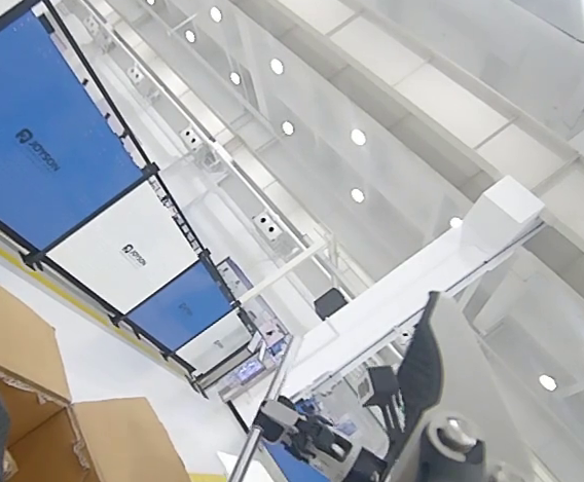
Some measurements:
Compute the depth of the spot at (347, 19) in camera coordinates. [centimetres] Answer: Maybe 684.3 cm.
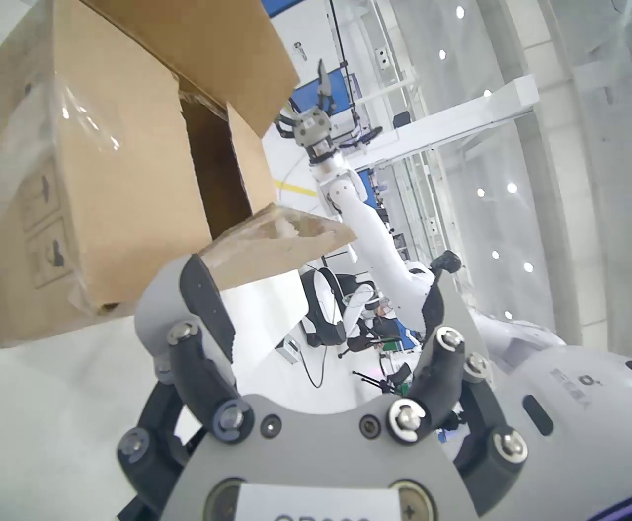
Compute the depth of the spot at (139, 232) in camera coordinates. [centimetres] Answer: Maybe 16.0 cm.
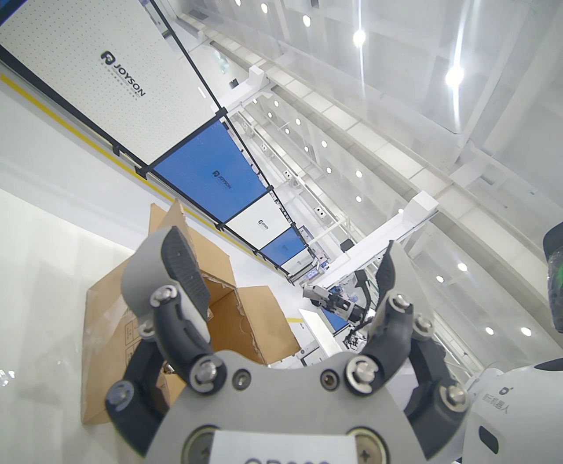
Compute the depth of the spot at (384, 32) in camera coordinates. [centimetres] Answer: Maybe 414.1 cm.
